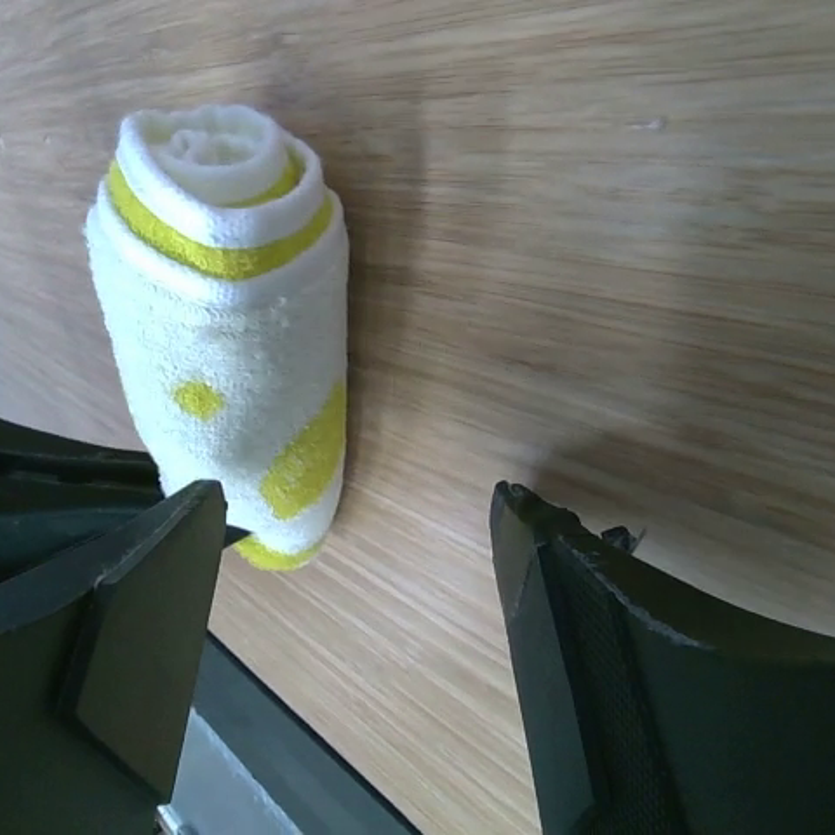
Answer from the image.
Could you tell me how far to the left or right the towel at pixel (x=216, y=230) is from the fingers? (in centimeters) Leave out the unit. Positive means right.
-2.5

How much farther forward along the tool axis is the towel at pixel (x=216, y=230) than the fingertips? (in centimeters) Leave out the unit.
2.3

